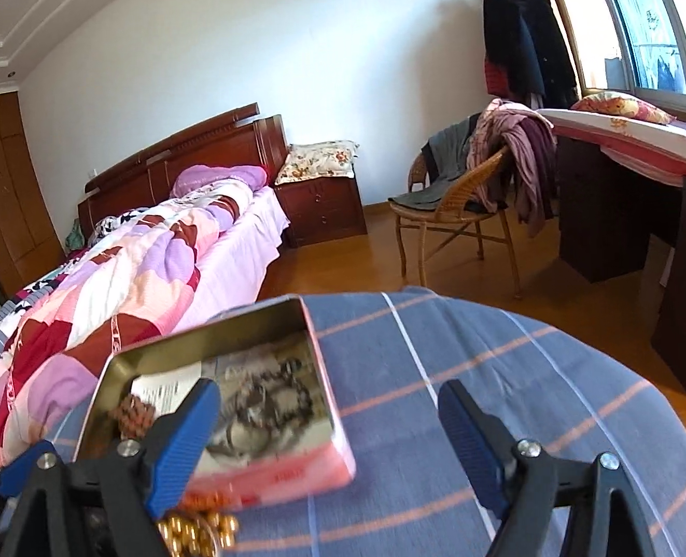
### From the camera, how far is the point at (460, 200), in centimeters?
96.3 cm

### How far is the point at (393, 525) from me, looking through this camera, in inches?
5.1 in

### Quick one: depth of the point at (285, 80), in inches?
77.4 in

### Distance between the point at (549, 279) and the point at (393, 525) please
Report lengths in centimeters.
145.6 cm

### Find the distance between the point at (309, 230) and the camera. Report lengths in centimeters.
212.4 cm

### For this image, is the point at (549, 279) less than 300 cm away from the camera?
yes

